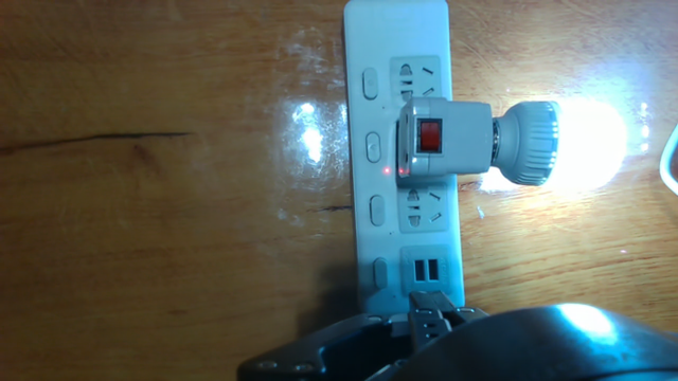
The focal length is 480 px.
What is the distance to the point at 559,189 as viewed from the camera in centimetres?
35.3

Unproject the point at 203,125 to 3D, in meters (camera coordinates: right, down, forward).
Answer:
(-0.102, -0.048, 0.346)

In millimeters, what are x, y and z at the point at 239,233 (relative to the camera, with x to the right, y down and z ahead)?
(-77, 30, 346)

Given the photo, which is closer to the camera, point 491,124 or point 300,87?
point 491,124

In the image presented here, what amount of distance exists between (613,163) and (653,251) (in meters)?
0.071

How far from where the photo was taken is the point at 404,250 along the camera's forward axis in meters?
0.319

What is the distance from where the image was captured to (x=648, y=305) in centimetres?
35.5

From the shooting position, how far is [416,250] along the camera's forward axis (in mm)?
319

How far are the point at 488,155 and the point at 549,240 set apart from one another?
0.424 feet

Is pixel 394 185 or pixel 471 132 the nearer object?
pixel 471 132

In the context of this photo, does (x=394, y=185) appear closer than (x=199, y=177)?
Yes

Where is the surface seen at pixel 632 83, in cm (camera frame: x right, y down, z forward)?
(21.2, -8.1, 35.5)

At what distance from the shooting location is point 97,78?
34.4cm

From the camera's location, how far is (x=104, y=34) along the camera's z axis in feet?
1.129

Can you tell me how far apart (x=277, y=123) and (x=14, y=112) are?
0.186m

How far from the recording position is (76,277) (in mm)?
343

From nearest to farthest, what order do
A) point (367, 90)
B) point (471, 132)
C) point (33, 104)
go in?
point (471, 132)
point (367, 90)
point (33, 104)

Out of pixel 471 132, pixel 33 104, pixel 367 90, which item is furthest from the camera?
pixel 33 104

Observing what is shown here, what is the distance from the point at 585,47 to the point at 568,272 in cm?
16.6

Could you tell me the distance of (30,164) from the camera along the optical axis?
34.2cm

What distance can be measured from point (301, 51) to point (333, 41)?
24 millimetres

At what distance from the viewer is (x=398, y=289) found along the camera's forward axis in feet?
1.043

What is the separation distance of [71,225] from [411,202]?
241 millimetres
